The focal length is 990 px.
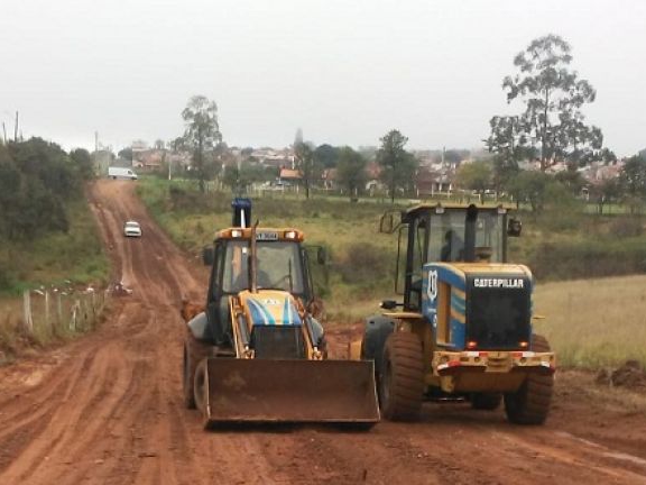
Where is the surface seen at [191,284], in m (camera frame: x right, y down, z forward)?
(-6.60, 2.11, 49.61)

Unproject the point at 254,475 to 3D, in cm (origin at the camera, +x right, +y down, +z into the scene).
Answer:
(-64, 215, 915)

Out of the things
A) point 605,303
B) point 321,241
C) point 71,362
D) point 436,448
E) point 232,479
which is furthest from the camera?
point 321,241

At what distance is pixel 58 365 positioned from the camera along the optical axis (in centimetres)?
2088

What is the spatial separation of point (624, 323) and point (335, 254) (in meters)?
28.9

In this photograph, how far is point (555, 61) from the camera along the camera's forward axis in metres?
72.3

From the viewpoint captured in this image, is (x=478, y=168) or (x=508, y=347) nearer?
(x=508, y=347)

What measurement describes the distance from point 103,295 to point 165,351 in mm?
16564

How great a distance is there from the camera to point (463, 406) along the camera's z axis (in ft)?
49.7

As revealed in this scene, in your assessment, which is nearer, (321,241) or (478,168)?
(321,241)

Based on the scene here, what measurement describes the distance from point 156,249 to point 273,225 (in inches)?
304

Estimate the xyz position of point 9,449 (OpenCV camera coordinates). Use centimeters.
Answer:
(-343, 226, 1078)

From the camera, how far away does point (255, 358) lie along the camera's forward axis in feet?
39.4

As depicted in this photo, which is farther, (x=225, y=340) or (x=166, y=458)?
(x=225, y=340)

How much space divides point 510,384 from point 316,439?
2.78m

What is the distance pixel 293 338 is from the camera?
41.6 ft

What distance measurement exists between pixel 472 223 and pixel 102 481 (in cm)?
628

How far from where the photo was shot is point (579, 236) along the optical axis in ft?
177

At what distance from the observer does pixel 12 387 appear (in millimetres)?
17146

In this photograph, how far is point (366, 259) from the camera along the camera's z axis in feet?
162

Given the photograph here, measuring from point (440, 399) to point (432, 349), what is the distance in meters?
1.28

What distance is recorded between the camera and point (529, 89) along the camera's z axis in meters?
72.8

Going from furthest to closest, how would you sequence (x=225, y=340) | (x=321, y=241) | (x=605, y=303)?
(x=321, y=241) > (x=605, y=303) > (x=225, y=340)
